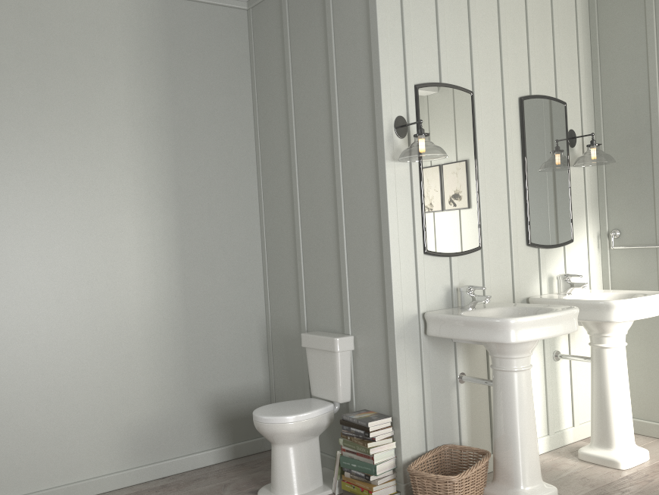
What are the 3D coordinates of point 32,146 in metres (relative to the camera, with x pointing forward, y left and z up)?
(3.35, 1.51, 0.52)

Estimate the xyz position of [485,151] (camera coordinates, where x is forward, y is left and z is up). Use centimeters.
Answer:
(366, -83, 51)

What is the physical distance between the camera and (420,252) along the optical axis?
3.33m

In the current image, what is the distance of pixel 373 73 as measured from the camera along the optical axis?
10.7ft

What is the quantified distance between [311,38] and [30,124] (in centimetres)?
154

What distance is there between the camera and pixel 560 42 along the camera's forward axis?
13.4 ft

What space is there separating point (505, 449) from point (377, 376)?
68cm

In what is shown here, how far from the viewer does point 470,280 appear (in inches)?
140

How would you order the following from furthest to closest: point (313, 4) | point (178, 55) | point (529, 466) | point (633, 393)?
1. point (633, 393)
2. point (178, 55)
3. point (313, 4)
4. point (529, 466)

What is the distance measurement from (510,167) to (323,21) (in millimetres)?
1293

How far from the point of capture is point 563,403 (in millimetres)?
4010

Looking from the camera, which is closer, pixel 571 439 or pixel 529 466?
pixel 529 466

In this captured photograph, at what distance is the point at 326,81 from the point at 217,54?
841 millimetres

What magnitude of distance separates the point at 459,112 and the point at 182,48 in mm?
1634

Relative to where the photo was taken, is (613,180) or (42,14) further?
(613,180)

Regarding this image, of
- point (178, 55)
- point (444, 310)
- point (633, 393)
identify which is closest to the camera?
point (444, 310)

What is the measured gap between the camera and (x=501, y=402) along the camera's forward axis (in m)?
3.18

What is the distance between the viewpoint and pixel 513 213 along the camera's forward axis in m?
3.76

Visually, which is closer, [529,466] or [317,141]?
[529,466]

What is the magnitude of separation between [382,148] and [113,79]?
155 centimetres

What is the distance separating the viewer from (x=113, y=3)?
11.9 ft

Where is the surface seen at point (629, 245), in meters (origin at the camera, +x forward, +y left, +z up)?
(4.16, -1.80, 0.01)

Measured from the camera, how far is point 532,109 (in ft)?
12.8
